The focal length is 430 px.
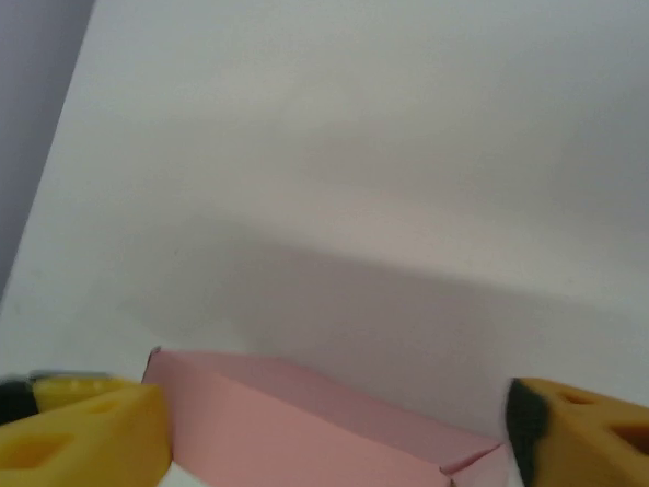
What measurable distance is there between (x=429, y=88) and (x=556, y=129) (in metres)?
0.081

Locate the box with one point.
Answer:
[302,433]

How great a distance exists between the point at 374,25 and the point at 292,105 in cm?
8.1

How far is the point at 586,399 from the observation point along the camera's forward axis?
7.9 cm

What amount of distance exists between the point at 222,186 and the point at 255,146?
0.043 metres

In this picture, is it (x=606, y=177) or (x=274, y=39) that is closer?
(x=606, y=177)

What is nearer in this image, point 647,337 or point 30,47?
point 647,337

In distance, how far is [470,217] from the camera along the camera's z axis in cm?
23.7

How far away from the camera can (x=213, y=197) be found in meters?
0.353

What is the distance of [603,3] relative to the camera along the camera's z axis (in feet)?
0.719

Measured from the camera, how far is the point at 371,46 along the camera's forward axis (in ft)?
0.969

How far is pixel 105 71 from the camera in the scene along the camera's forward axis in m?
0.492

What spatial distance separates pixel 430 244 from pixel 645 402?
12.3cm

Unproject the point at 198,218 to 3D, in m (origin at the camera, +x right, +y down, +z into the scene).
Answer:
(-0.105, -0.021, 0.359)

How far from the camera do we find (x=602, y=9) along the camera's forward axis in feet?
0.719

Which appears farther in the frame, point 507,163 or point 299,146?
point 299,146

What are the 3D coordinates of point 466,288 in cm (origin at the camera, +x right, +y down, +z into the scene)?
(7.7, 2.4, 23.0)

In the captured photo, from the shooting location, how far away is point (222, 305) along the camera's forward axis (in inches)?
12.82
